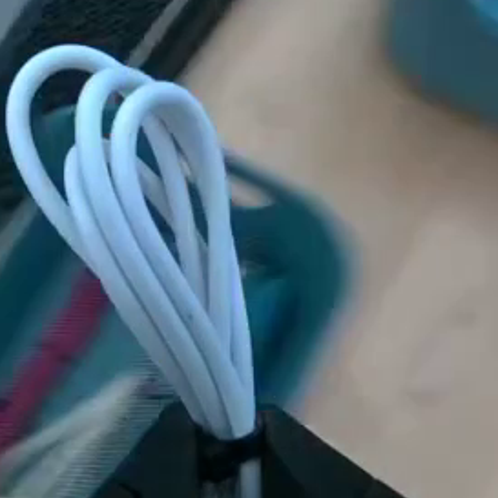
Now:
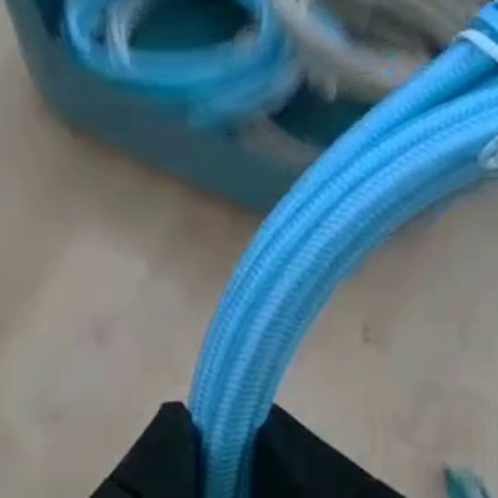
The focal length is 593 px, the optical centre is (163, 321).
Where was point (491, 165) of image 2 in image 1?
out of view
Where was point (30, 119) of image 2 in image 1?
[375, 84]
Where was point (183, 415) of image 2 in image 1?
on the gripper
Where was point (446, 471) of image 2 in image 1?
out of view
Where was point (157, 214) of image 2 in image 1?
out of view
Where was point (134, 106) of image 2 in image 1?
out of view
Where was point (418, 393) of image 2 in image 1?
out of view
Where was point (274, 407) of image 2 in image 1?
on the gripper
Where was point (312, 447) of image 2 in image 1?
on the gripper
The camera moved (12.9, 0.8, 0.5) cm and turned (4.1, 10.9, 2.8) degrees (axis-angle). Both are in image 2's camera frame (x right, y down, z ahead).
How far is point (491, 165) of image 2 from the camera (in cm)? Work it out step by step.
In image 1: out of view, so can't triangulate
Depth by eye ≈ 8.5 cm
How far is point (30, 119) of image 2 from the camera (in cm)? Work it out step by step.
In image 1: (375, 84)
Lens distortion: small
Without the rotation = (375, 84) rotated by (-4.1, -10.9, -2.8) degrees = (241, 135)
Parallax in x = 241 − 30 = 211 px
Pixels from centre = 241 − 163 = 78 px
Depth = (focal length × move right − pixels from centre × move ahead) ÷ parallax = (593 × 12.9 − 78 × 0.5) ÷ 211 = (7649.7 − 39) ÷ 211 = 7610.7 ÷ 211 = 36.1 cm
